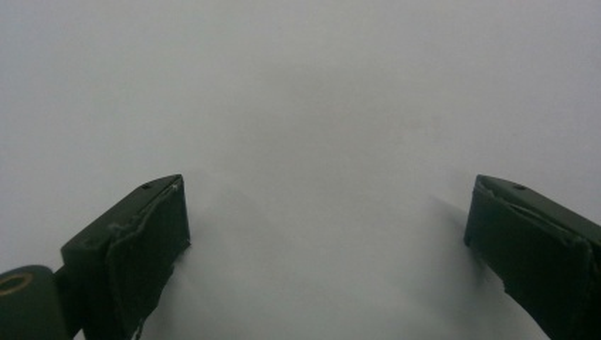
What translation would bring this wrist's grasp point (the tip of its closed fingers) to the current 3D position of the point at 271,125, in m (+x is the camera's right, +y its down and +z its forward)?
(-0.020, -0.024, 0.008)

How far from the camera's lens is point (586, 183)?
0.356ft

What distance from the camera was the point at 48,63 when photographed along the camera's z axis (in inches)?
5.31

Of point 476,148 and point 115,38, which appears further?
point 115,38

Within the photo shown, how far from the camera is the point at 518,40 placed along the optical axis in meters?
0.141

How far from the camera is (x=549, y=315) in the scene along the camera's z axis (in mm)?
63

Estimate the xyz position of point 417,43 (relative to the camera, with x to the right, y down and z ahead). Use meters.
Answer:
(0.054, -0.058, 0.140)

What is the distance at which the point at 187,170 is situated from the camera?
11.2cm

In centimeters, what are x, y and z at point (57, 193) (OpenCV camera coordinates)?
(-8.5, 0.8, 10.7)

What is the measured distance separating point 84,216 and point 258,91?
0.255 feet

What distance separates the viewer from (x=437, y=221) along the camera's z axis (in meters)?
0.104

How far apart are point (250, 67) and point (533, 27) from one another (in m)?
0.134

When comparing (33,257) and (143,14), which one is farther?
(143,14)

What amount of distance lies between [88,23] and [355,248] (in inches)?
6.28

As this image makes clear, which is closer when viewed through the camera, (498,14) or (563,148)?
(563,148)

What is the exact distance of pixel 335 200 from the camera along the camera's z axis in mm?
107

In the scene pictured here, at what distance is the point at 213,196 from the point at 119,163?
1.50 inches

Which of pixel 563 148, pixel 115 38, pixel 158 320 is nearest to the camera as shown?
pixel 158 320

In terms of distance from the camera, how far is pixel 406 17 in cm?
14.8

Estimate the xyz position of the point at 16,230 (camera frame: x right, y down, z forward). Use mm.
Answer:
(-94, 20, 102)

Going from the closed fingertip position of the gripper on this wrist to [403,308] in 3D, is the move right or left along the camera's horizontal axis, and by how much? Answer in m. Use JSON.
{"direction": "right", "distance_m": 0.022}

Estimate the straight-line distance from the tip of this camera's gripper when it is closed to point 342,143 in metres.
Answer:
0.018

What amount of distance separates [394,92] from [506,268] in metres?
0.079

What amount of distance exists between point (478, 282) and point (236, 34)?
0.139 meters

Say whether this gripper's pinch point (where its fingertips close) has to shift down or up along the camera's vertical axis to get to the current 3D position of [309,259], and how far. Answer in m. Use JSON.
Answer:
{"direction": "down", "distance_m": 0.022}

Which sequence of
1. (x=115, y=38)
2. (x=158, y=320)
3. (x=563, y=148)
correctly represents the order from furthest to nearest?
(x=115, y=38), (x=563, y=148), (x=158, y=320)

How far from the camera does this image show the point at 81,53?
0.452 feet
